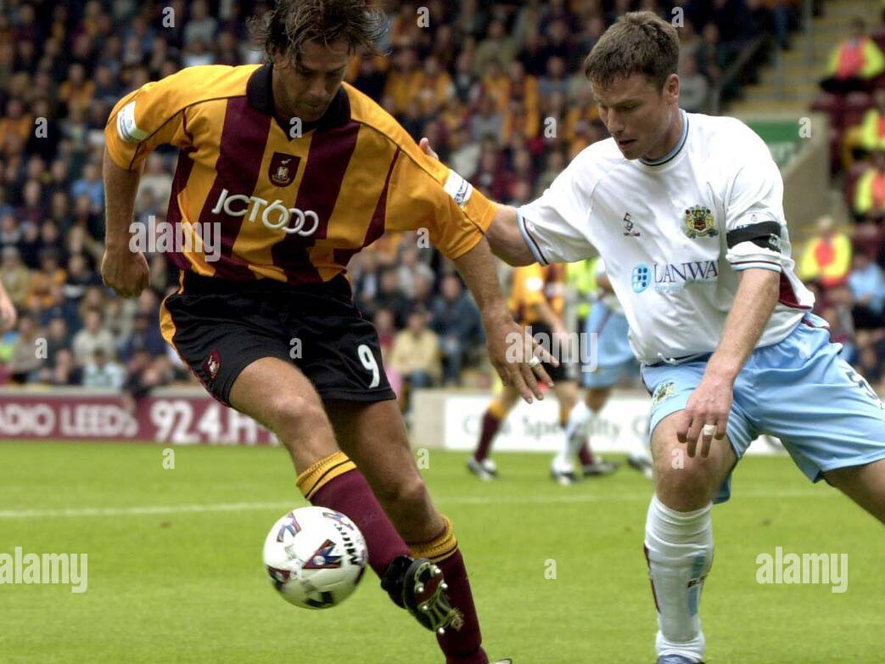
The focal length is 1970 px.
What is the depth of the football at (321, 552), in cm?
550.8
